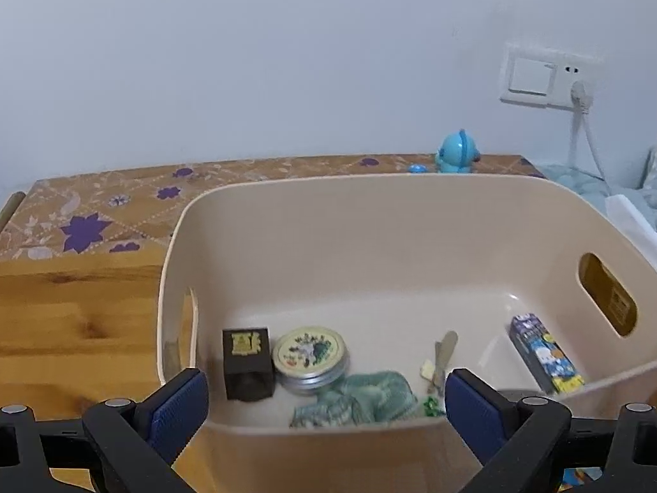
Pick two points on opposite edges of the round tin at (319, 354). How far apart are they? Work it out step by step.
Real size ~ 5.1 cm
Opposite edges: (277, 371), (345, 344)
Size in pixels = sqrt((345 - 277)**2 + (371 - 344)**2) = 73 px
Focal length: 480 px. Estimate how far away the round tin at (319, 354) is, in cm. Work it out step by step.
Depth = focal length * real size / size in pixels = 480 * 5.1 / 73 = 33.5 cm
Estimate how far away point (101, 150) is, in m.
0.591
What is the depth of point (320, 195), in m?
0.340
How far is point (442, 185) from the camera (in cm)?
35.2
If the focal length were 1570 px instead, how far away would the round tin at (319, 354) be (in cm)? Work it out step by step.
Depth = focal length * real size / size in pixels = 1570 * 5.1 / 73 = 109.7 cm
